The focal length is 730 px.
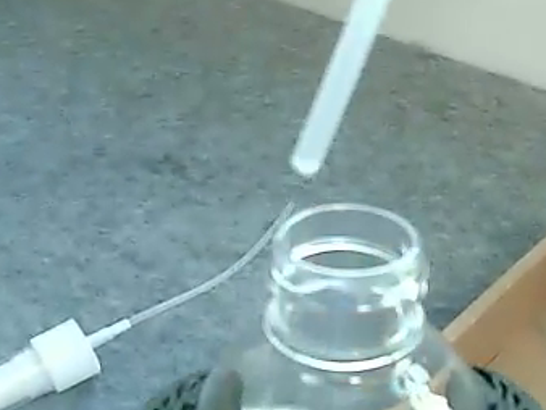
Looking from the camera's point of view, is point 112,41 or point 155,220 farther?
point 112,41

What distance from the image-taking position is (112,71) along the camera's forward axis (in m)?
0.462

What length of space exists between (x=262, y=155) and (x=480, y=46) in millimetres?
176

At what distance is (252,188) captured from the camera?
1.223 ft

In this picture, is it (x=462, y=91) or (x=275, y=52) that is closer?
(x=462, y=91)

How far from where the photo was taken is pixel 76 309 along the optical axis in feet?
1.020

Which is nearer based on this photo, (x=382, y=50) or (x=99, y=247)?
(x=99, y=247)

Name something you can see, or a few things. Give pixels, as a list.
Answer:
- clear round plastic bottle (343,338)

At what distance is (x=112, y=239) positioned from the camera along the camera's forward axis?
34.3 cm

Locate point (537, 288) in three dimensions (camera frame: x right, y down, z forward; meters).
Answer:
(0.106, 0.033, 0.281)

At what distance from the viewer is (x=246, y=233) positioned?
1.134 feet

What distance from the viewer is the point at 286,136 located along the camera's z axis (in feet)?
1.339

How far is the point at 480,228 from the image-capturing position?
0.345 meters

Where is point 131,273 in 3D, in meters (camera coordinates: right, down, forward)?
(-0.061, 0.030, 0.327)

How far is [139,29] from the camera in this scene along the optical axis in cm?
50.5

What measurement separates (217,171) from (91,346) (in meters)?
0.123

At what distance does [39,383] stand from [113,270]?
0.071 m

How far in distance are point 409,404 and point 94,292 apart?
0.804 feet
